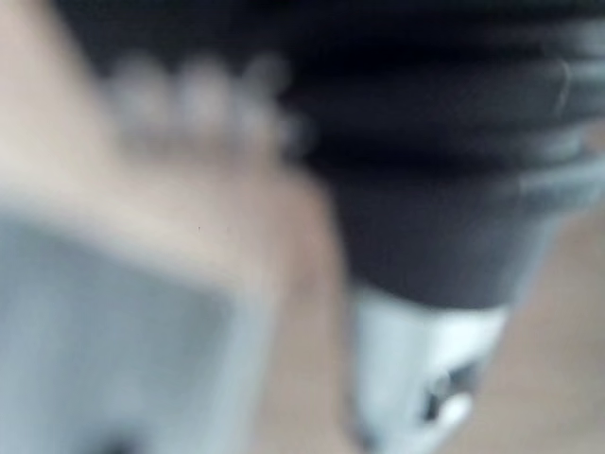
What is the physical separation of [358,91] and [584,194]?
5.6cm

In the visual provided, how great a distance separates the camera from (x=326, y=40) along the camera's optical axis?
0.198ft

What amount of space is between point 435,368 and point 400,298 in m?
0.028

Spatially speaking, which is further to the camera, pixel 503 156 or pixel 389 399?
pixel 389 399

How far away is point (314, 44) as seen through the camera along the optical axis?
62mm

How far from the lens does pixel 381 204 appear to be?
0.069m

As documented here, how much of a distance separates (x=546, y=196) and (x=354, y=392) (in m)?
0.085

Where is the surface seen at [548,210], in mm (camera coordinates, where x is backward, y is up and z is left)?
(-64, 6, -53)

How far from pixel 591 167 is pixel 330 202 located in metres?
0.058

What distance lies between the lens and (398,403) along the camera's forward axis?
96mm

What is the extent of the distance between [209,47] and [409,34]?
2.20 inches

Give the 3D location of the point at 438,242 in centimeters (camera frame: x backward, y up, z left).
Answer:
(-6.9, -0.2, -3.1)

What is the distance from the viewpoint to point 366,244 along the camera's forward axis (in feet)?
0.249

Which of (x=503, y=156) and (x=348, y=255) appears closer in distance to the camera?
(x=503, y=156)

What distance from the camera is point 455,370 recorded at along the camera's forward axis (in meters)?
0.088

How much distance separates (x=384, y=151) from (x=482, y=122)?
19 mm

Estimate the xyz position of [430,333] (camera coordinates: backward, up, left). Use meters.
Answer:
(-0.082, -0.028, -0.034)

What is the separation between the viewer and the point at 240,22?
0.070 meters

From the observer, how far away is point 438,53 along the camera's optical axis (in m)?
0.055

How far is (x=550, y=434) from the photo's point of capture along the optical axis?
1.174 ft
